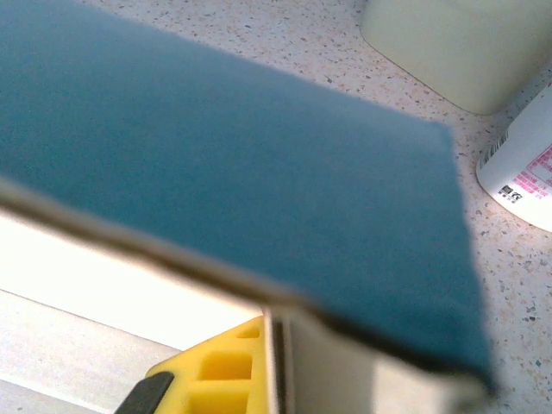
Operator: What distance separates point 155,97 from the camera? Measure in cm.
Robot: 19.3 centimeters
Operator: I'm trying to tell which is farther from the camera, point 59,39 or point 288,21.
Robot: point 288,21
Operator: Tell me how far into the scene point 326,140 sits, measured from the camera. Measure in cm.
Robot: 19.5 centimeters
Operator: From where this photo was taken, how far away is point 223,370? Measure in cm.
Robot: 7.2 centimeters
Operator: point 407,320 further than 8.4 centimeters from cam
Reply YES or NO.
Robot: YES
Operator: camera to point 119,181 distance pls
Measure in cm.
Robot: 16.7 centimeters
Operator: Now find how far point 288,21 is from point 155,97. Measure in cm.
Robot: 11.7 centimeters
